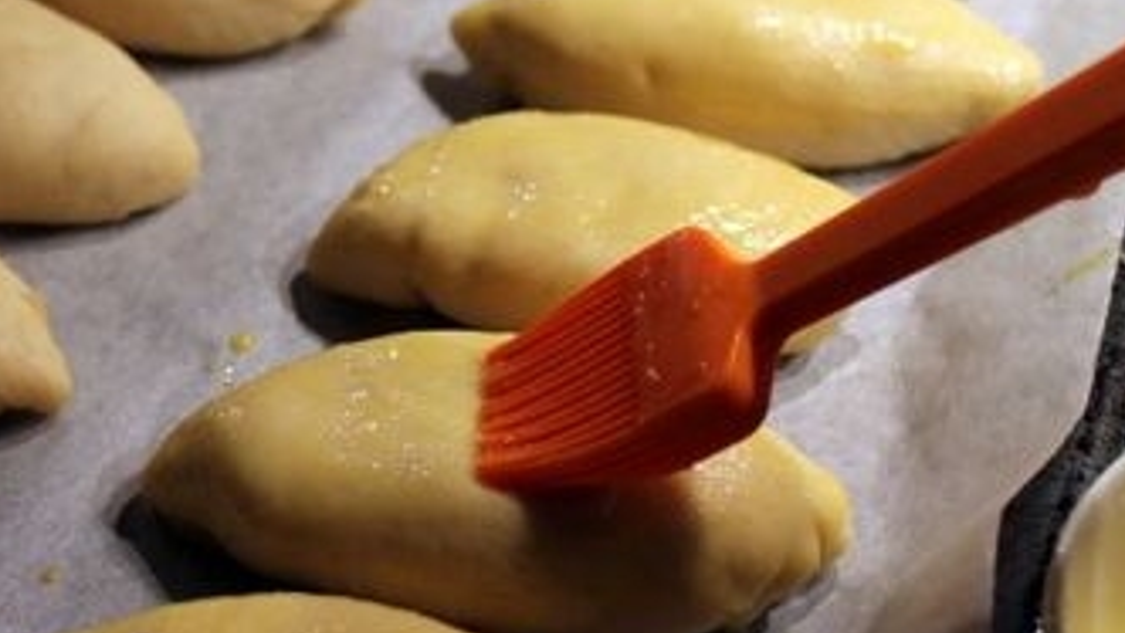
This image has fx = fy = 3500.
Operator: Would you say the spot at column 550, row 177 lies more than 480 mm from where the camera is? Return JSON.
Robot: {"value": true}
Operator: Depth comparison between the pale dough bun at column 469, row 543 and the spot at column 103, row 99: which is farther? Return JSON.
Robot: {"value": "spot at column 103, row 99"}
Operator: Distance of the brush bristle at column 625, row 374 from the lens (millimetres)? No need to be exact. Return JSON.
Robot: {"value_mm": 532}
Operator: distance camera the spot at column 574, row 28
(in millimetres) No need to be exact. Return JSON.
Robot: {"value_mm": 652}
Operator: Is the spot at column 398, row 478 out past 1000 mm from the camera? Return JSON.
Robot: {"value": false}
Operator: how far is the pale dough bun at column 469, row 543 from the brush bristle at column 625, row 374 in real life
(in millimetres) No need to be exact. Return JSON.
Robot: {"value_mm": 40}
Operator: Any idea how far the spot at column 398, row 478 is from the spot at column 574, row 28 (millimetres)? No need to be exact. Return JSON.
Robot: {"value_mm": 128}
